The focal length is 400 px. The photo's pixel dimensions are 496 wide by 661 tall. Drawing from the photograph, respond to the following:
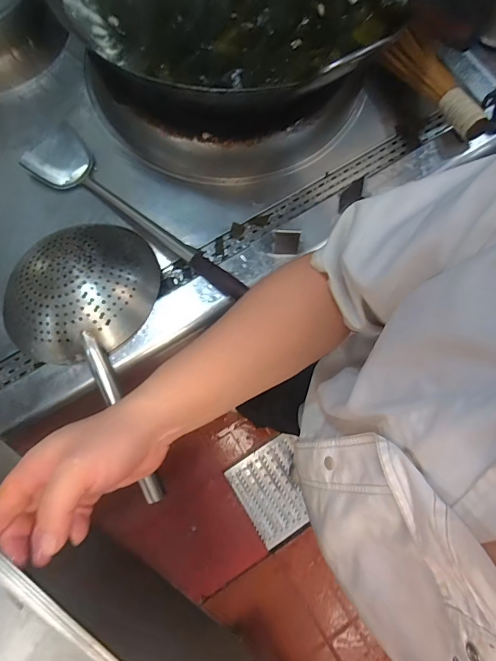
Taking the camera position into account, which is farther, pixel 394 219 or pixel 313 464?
pixel 313 464

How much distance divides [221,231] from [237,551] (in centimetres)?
105.8

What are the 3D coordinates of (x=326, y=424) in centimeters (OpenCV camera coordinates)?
(7.6, 9.2, 39.5)

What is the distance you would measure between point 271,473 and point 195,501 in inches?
10.47

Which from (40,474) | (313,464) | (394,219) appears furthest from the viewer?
(313,464)

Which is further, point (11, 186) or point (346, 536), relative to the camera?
point (11, 186)

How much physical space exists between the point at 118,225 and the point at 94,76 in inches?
11.44

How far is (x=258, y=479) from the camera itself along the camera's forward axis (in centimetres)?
136.9

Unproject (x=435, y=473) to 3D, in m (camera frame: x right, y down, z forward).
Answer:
(0.104, 0.079, 0.224)

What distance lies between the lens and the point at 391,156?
2.577ft

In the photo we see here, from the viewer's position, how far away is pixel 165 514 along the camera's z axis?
1302 millimetres

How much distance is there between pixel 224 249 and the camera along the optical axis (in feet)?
2.460

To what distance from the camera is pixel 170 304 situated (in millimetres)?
660

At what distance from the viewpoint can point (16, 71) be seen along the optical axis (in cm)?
78.1

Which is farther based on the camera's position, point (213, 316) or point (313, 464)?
point (213, 316)

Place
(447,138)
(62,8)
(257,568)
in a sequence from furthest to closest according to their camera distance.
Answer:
(257,568)
(447,138)
(62,8)

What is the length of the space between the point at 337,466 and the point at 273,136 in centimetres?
59.3

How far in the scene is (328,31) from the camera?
1.914 ft

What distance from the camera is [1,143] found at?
77.6cm

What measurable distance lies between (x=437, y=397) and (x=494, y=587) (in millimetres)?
89

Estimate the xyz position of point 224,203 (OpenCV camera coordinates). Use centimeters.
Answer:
(-4.4, -23.8, 75.9)

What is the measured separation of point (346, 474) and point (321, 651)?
128.7cm

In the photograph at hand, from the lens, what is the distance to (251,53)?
58.3cm
